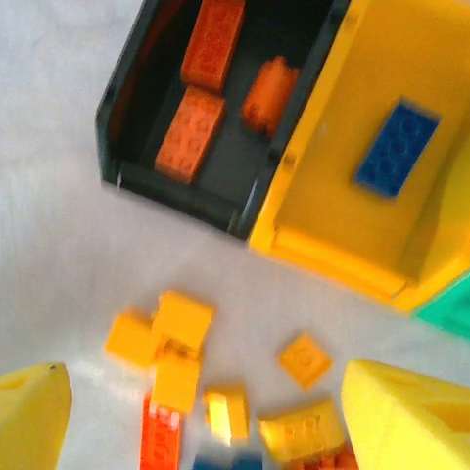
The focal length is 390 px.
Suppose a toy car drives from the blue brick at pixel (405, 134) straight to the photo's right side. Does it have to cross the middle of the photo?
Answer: no
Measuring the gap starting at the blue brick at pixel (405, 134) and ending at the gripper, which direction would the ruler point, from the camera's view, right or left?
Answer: left
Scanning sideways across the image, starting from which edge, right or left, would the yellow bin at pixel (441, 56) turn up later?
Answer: left
